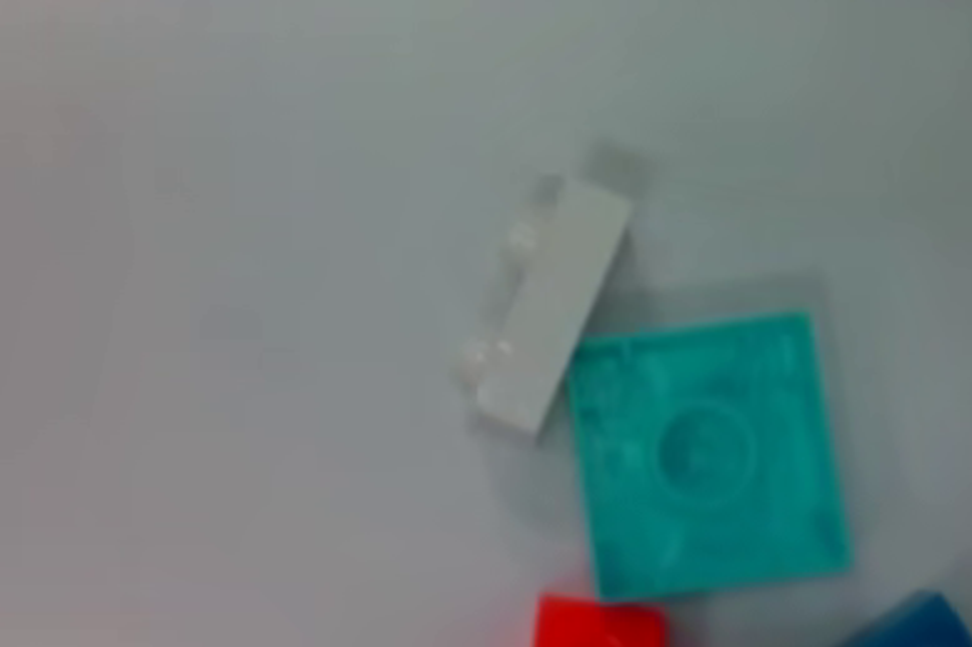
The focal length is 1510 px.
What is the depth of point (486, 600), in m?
0.189
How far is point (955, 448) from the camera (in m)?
0.199
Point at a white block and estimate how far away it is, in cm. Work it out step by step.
Location: (515, 370)
Opposite edges: (490, 417), (590, 185)
Size in the image = sqrt((590 - 490)^2 + (417 - 185)^2) = 253 px
Real size ≈ 3.1 cm
Distance from the camera = focal length * real size / size in the image = 1510 * 3.1 / 253 = 18.5 cm
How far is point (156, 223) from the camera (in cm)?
19.8
